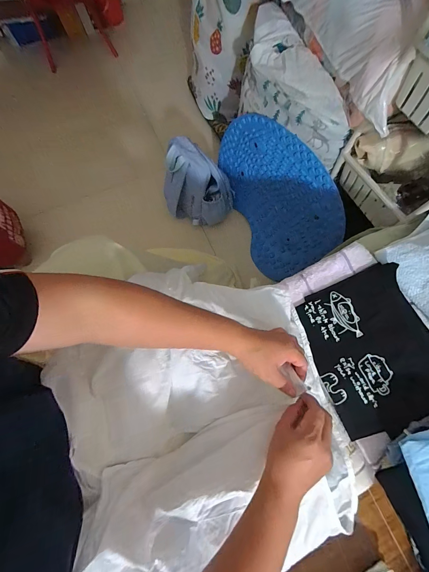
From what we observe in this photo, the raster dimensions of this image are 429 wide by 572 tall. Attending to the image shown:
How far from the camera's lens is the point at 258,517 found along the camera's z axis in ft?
1.07

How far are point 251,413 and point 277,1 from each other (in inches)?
41.51

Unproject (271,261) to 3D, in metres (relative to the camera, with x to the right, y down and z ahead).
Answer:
(0.235, -0.107, 1.039)

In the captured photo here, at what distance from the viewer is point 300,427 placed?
1.173 feet

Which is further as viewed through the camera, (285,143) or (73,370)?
(285,143)

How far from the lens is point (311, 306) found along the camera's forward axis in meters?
0.51

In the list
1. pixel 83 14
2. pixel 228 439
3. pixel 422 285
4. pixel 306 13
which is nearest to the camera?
pixel 228 439

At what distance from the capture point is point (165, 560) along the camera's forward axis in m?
0.40

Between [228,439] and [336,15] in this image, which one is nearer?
[228,439]

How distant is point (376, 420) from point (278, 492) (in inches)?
9.13

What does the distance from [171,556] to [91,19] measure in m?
2.36

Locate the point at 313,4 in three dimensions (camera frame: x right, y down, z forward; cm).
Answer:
(24.0, -68.2, 56.0)

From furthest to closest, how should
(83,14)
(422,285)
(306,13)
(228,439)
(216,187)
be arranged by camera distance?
(83,14)
(216,187)
(306,13)
(422,285)
(228,439)

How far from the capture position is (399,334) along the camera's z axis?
1.534ft

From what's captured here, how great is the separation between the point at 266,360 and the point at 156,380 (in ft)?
0.59

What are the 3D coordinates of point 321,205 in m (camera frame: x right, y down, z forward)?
(0.344, -0.263, 0.803)

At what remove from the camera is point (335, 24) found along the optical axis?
529mm

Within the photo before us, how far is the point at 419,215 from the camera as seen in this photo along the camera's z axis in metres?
0.56

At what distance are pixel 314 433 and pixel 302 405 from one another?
0.05m

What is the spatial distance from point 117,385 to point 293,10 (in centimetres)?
97.1

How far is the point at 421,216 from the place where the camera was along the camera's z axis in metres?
0.55

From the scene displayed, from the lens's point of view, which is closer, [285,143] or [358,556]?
[358,556]

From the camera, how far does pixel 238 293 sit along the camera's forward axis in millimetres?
489
